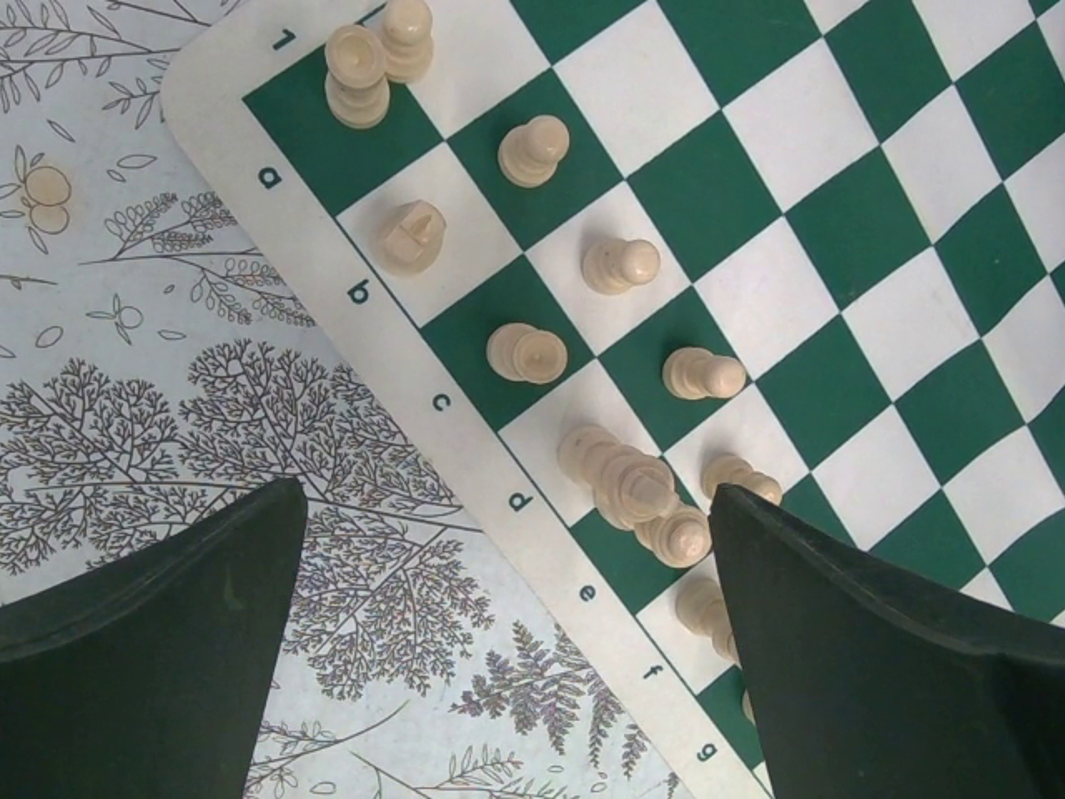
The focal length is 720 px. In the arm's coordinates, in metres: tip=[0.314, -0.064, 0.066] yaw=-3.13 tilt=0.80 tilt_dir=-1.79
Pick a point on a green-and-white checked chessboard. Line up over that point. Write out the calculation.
Green-and-white checked chessboard: pixel (912, 175)
Spot straight below the gripper: (466, 453)
Gap right in the image: about 0.144 m
Gap up in the image: about 0.084 m
Image right, in the arm's axes = (cos(yaw), sin(yaw)) = (cos(-3.13), sin(-3.13)) = (-1.000, -0.012)
Image up, in the arm's axes = (-sin(yaw), cos(yaw)) = (0.012, -1.000)
Move = gap right * image right + gap up * image up = 0.144 * (-1.000, -0.012) + 0.084 * (0.012, -1.000) = (-0.143, -0.086) m
New position = tip + move = (0.314, -0.064) + (-0.143, -0.086) = (0.171, -0.150) m
Length of the move = sqrt((-0.143)^2 + (-0.086)^2) = 0.167 m
Lined up to begin with (within 0.02 m)? 0.167 >= 0.02, so no
